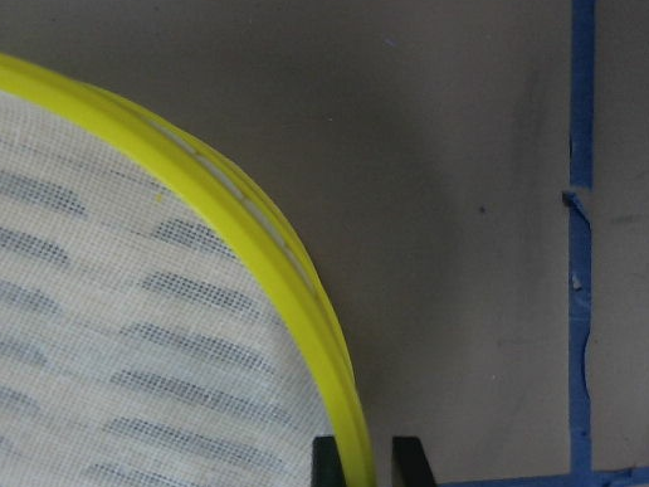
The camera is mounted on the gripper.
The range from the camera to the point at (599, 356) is 25.8cm.
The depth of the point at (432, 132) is 24.5cm.
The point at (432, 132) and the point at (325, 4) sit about 6.7cm from each other.
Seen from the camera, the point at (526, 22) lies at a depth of 24.2cm.
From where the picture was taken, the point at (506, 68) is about 24.4cm away.
